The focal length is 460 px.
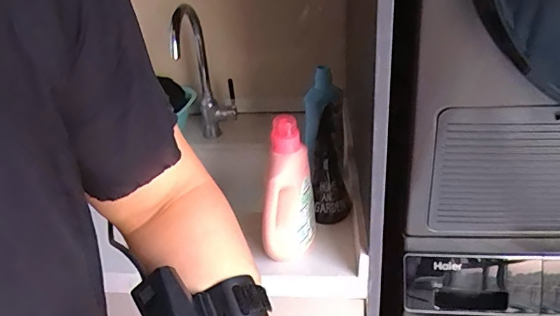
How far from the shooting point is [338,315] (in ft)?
3.020

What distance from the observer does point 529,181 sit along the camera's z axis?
62.7cm

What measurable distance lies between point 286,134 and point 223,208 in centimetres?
32.3

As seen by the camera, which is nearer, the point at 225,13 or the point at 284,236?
the point at 284,236

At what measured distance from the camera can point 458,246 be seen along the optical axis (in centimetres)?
68.4

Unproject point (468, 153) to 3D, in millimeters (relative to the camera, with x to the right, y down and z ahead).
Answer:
(253, -6, 614)

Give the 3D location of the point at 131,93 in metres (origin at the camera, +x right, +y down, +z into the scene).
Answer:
(-0.092, -0.040, 0.281)

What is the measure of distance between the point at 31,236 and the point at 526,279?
928 millimetres

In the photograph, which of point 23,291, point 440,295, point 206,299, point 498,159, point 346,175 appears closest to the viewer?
point 23,291

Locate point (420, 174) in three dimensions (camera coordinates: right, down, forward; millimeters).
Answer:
(197, 23, 636)

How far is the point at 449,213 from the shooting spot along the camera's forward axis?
65.9 centimetres

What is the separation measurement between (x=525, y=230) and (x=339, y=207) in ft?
0.997

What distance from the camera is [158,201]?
0.352m

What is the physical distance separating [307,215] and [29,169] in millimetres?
566

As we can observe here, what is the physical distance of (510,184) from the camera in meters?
0.633

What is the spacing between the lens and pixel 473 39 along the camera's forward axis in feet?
1.747

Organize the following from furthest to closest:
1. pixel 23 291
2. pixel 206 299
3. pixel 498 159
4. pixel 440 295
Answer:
1. pixel 440 295
2. pixel 498 159
3. pixel 206 299
4. pixel 23 291

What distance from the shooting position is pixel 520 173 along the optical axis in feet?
2.042

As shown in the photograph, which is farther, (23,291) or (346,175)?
(346,175)

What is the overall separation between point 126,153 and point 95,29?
87 mm

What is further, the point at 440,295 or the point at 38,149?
the point at 440,295

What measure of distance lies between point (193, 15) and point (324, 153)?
1.613ft

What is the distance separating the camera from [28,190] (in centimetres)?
22.2
